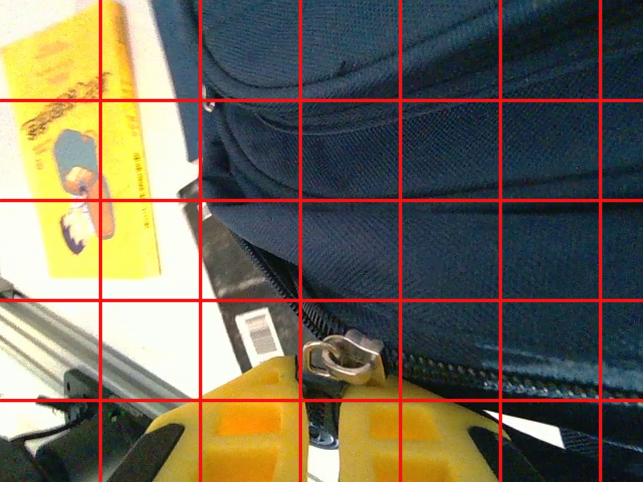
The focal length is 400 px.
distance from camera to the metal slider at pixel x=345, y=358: 8.6 cm.
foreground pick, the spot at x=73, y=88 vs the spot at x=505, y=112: The spot at x=505, y=112.
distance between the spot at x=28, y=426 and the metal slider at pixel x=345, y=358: 60.4 cm.
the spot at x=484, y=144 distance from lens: 8.2 cm.
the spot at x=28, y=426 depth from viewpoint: 50.4 cm.
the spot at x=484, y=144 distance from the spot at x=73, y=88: 35.0 cm.
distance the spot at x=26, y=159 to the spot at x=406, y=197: 40.8 cm.
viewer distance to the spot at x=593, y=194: 7.4 cm.
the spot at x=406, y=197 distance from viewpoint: 9.3 cm.
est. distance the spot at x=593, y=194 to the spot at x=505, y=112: 2.3 cm.
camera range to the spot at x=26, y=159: 36.7 cm.
